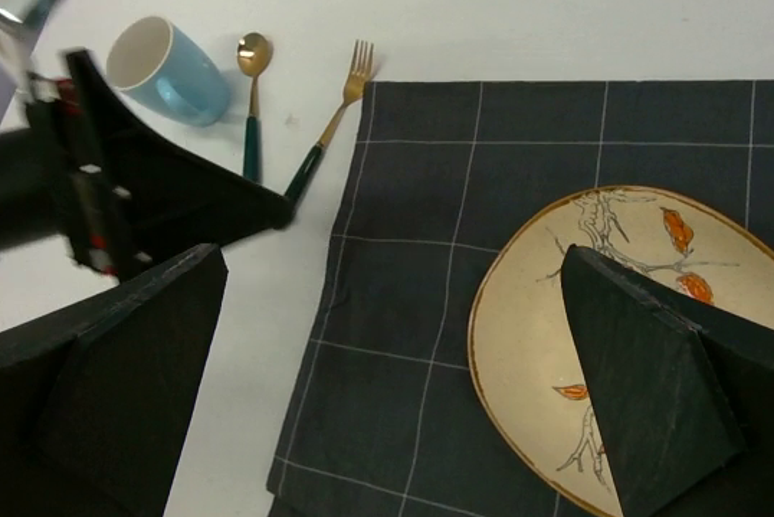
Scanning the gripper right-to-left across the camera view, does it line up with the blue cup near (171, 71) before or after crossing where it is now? after
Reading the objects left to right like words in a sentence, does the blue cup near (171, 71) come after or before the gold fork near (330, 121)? before
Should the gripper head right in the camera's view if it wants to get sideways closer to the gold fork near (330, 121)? no
